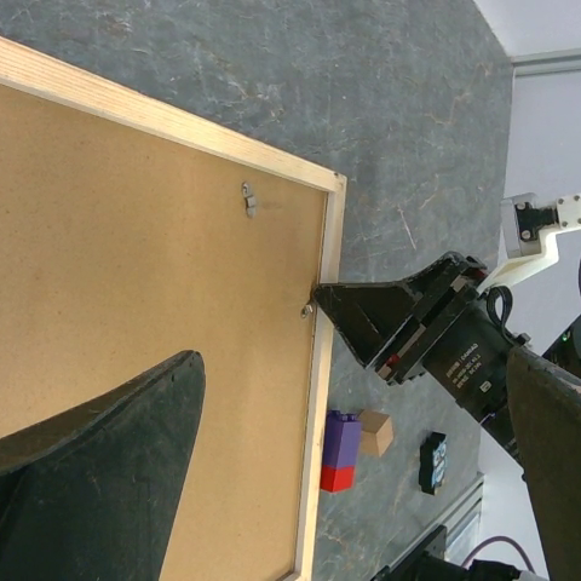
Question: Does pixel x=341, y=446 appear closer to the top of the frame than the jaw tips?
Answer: No.

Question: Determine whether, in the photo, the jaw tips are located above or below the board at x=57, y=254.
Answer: The jaw tips appear below the board at x=57, y=254 in the photo.

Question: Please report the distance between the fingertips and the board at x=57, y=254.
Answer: Around 0.17 m, I'd say.

